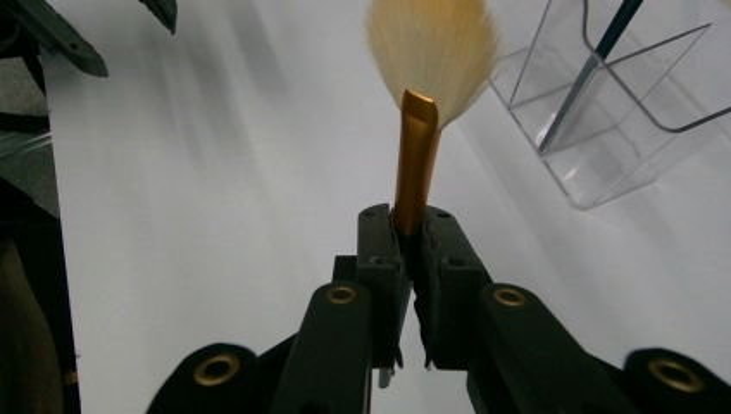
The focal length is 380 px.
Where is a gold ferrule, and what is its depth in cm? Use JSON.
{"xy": [419, 133], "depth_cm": 8.2}
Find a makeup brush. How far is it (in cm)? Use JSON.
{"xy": [442, 64], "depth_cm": 7.8}
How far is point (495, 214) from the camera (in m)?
0.230
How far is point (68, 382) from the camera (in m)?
0.313
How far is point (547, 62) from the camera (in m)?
0.198
